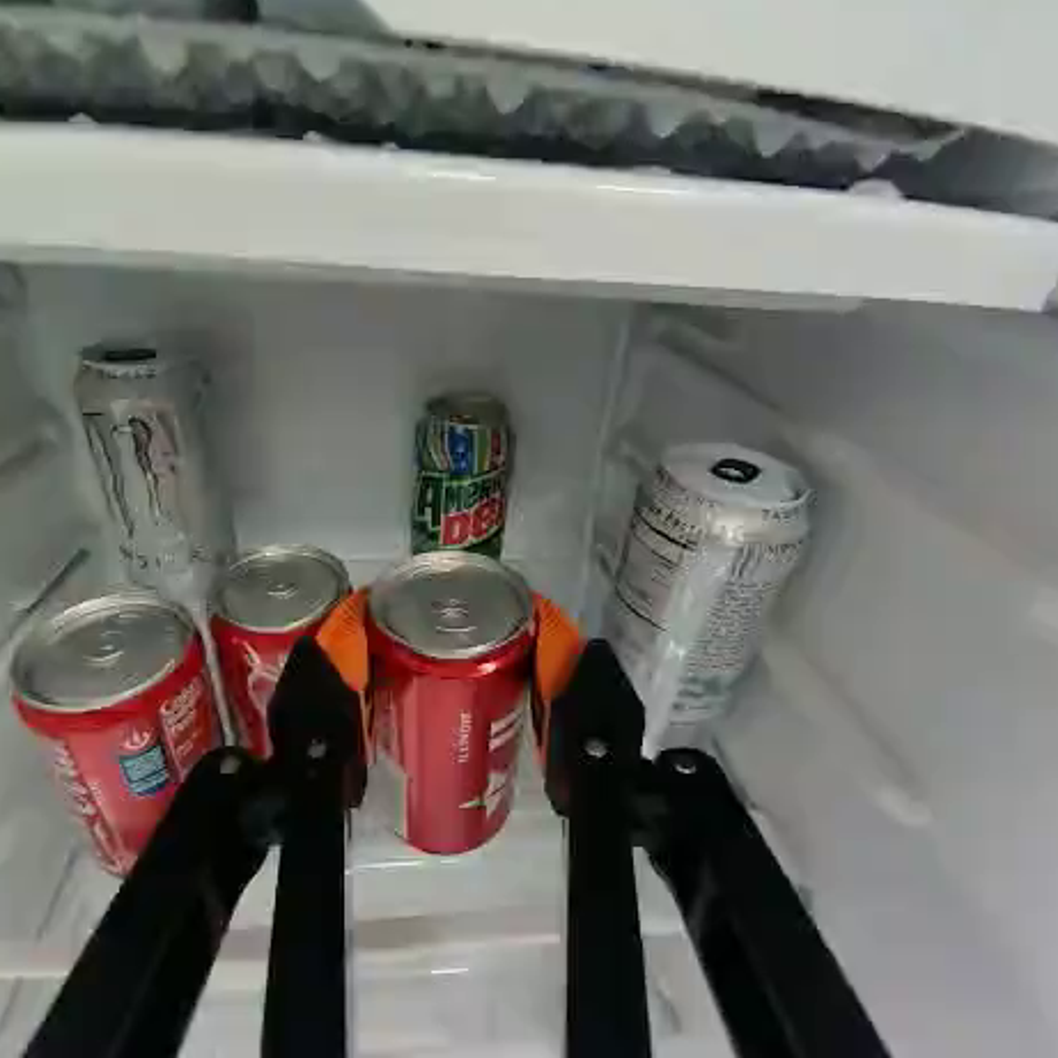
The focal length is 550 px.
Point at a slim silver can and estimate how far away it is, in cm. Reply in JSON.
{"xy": [152, 462], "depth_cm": 28.8}
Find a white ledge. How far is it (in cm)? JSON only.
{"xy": [386, 198], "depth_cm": 8.5}
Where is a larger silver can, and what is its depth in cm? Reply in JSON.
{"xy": [701, 565], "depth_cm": 21.1}
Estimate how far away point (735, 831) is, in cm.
10.7
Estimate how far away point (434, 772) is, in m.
0.18
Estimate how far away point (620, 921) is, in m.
0.09
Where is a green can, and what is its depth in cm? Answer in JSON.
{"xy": [462, 485], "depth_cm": 34.7}
